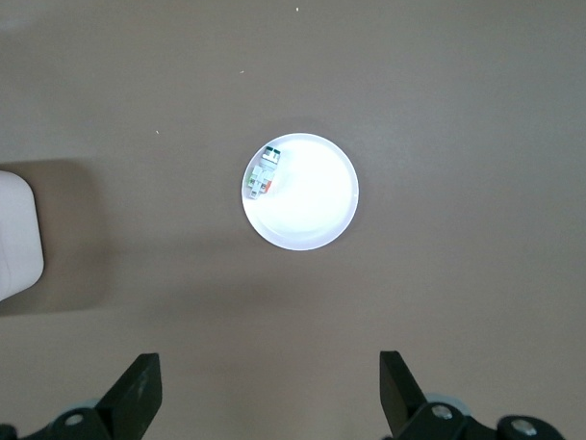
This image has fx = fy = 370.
Input: Tell me the distance from the viewpoint to the spot at pixel (195,174). (Unit: centimetres) Digits only.
Output: 61.4
Input: Let me know the depth of the spot at pixel (119,50). (Unit: centimetres) Digits only.
Output: 60.0
Input: How far is the spot at pixel (492,372) to the box at (9,237)? (Unit: centimetres) Digits only.
Output: 79.8
Input: How far apart are the pink plate at (317,209) and the spot at pixel (365,180) in real space, point to point? (Unit: centimetres) Digits only.
Output: 9.1
